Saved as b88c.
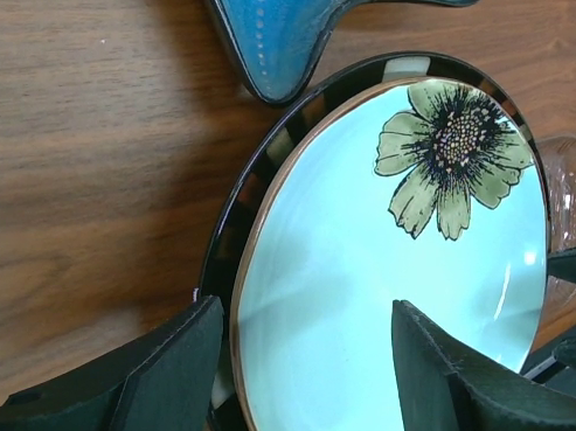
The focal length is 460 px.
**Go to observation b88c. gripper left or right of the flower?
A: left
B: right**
A

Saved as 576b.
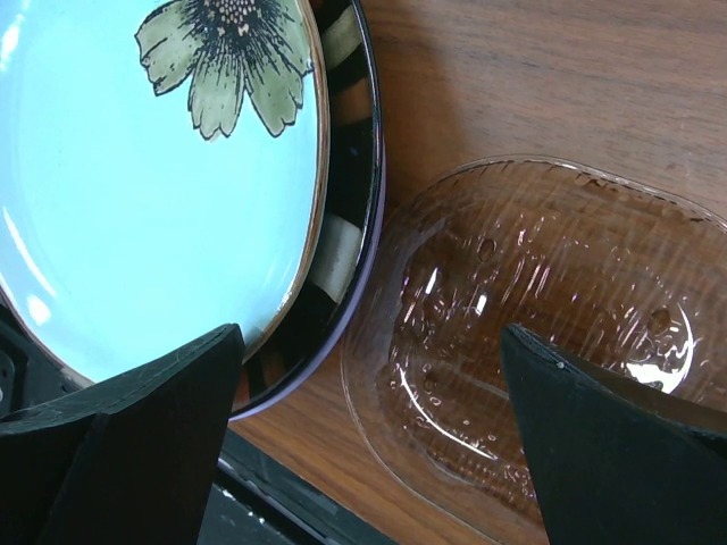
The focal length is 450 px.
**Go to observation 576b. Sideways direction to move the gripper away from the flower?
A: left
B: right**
B

